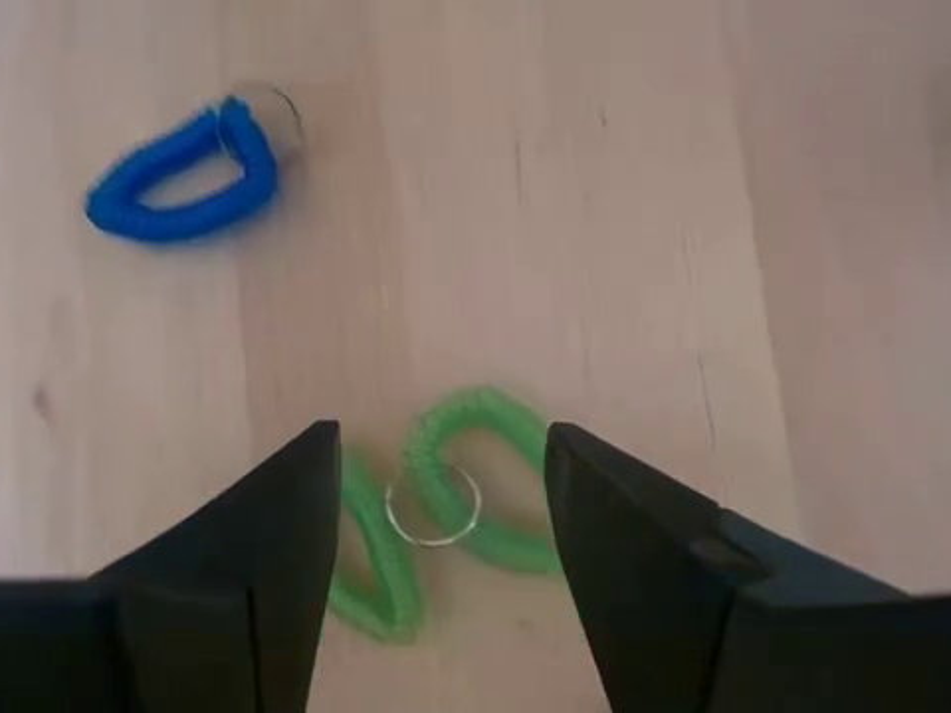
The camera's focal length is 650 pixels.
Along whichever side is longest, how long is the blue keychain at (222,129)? around 5.2cm
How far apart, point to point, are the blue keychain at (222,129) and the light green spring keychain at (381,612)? Around 14.0cm.
